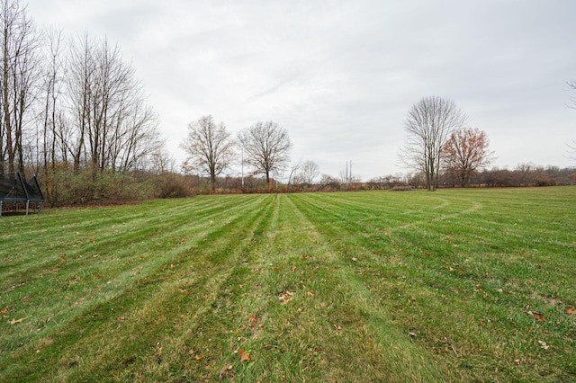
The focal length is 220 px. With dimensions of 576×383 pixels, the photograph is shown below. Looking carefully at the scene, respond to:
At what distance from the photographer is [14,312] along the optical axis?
2783mm

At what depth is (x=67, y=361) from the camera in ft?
6.46

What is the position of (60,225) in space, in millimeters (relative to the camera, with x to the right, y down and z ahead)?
(-7979, 1185, 7562)

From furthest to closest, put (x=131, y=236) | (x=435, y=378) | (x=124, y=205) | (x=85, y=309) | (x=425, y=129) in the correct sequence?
(x=425, y=129), (x=124, y=205), (x=131, y=236), (x=85, y=309), (x=435, y=378)

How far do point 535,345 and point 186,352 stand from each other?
340cm

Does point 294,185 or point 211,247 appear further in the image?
point 294,185

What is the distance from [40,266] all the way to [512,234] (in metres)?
10.7

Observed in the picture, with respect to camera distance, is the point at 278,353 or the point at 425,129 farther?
the point at 425,129

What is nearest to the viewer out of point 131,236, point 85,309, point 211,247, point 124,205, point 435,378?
point 435,378

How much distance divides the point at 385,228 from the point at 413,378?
5.44 meters

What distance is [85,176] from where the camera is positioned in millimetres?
13766

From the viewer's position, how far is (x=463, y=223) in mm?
7086

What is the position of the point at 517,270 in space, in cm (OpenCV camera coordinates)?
(398, 137, 374)

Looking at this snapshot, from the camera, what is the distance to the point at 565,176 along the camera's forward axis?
41594 millimetres

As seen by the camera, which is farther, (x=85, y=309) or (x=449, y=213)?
(x=449, y=213)

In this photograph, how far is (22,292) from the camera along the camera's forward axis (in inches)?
127

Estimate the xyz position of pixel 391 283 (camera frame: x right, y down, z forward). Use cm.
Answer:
(165, 146, 341)

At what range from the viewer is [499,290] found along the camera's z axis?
3143 millimetres

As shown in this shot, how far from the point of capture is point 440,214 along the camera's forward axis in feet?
29.6

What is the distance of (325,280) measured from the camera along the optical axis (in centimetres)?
362

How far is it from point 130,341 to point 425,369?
9.31ft

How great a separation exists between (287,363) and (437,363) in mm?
1327

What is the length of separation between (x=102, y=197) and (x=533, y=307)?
20.1 m
